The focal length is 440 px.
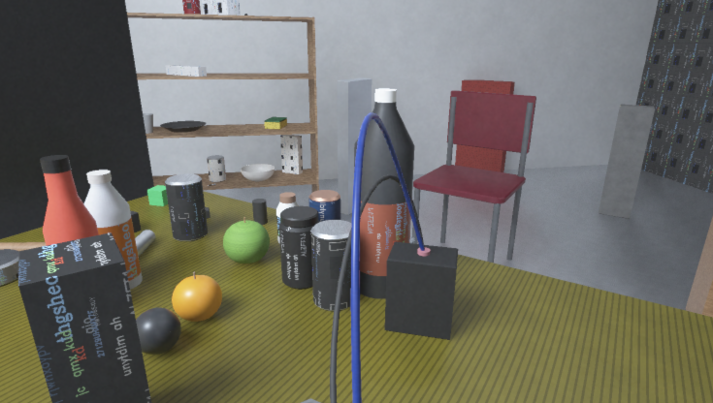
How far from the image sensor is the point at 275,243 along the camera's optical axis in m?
0.871

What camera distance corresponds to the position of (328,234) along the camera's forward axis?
0.612m

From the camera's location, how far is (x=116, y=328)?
0.385 metres

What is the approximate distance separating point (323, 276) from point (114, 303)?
0.977 feet

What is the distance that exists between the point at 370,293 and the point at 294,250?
13.4 centimetres

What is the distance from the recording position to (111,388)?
39.7 centimetres

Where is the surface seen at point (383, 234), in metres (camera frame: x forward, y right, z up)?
(0.646, 0.040, -0.049)

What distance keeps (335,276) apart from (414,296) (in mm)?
119

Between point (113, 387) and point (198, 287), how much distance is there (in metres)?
0.214

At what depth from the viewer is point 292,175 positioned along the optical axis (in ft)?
6.937

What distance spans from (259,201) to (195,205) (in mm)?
139

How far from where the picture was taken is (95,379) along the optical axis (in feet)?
1.268

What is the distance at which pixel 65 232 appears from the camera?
57.2 cm

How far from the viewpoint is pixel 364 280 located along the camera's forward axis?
683 mm

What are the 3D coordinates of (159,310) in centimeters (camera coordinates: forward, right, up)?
(55.5, -24.4, -13.5)

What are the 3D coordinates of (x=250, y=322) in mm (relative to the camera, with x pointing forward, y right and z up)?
(627, -149, -170)

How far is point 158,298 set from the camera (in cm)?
68.3
